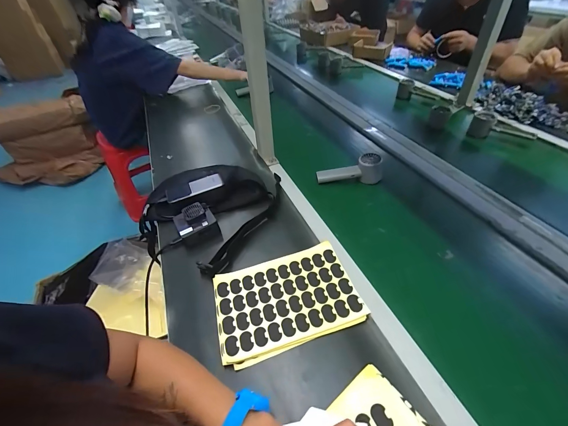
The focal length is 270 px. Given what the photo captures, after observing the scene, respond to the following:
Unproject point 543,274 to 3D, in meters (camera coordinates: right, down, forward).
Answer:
(0.435, 0.103, 0.451)

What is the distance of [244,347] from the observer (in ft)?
1.31

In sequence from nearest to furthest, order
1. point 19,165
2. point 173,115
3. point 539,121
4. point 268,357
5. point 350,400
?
point 350,400 → point 268,357 → point 539,121 → point 173,115 → point 19,165

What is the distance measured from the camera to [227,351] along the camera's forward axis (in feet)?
1.30

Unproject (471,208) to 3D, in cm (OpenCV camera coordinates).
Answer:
(39.6, -0.9, 57.0)

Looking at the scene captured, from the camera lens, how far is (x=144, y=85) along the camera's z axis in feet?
3.65

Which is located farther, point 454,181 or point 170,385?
point 454,181

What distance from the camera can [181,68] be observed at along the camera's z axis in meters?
1.13

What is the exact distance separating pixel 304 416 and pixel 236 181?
1.541 ft

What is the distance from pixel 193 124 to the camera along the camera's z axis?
1.15m

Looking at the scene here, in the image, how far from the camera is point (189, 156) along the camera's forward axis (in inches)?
43.51

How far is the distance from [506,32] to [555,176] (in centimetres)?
81.2

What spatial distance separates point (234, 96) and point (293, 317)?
3.414 feet

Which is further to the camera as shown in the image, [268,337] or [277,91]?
[277,91]

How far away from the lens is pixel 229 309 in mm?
444

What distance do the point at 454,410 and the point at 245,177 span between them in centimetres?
54.6

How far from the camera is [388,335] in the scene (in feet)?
1.31

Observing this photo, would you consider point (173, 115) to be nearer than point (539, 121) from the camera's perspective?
No

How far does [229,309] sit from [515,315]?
0.48 m

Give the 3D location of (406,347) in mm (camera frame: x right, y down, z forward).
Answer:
(177, 194, 387)

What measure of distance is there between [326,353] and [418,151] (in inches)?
23.09

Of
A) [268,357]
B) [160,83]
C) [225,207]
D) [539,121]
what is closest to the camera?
[268,357]

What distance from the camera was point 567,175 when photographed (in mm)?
883
